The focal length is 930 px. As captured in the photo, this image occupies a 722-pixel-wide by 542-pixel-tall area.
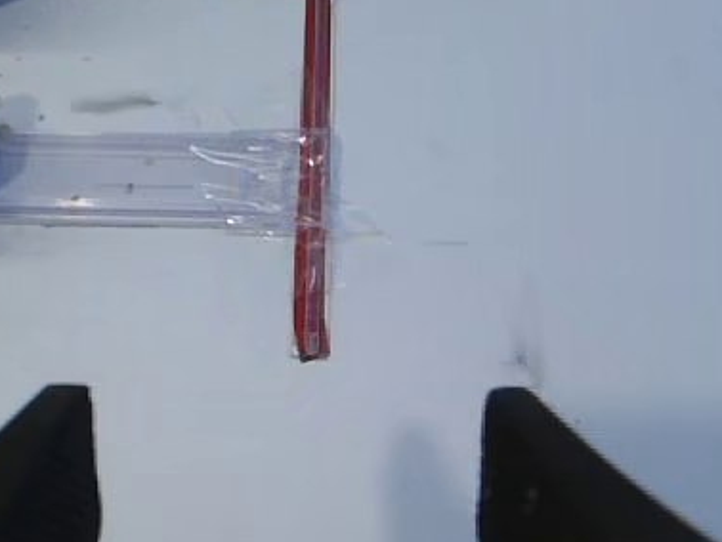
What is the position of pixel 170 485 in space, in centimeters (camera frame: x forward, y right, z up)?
(28.6, -5.8, -6.5)

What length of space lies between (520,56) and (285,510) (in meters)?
0.191

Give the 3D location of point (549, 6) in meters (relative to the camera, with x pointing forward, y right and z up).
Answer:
(0.370, 0.074, 0.105)

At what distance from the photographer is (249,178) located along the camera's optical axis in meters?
0.332

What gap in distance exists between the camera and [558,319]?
316 mm

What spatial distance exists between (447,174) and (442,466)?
246 mm

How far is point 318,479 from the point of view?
289 millimetres

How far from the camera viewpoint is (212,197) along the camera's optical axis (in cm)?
32.8

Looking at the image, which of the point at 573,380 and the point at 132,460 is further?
the point at 573,380

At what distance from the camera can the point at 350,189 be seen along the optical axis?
33.2 cm

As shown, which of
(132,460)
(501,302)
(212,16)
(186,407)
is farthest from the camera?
(212,16)

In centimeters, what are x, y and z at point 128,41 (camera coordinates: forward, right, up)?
(35.5, -9.1, 9.0)

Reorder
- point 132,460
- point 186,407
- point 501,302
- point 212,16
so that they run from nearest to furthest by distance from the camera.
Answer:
1. point 132,460
2. point 186,407
3. point 501,302
4. point 212,16

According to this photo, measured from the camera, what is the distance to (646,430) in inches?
11.89

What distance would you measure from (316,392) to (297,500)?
1.34 inches

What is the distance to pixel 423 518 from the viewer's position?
0.106 m

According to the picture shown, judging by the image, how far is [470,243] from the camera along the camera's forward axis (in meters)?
0.326

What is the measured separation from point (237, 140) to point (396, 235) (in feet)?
0.226

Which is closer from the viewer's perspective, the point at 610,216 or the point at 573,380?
the point at 573,380

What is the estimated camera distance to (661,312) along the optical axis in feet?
1.045

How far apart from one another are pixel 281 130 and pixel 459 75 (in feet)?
0.236

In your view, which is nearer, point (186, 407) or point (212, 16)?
point (186, 407)

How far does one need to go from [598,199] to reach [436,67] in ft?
0.257
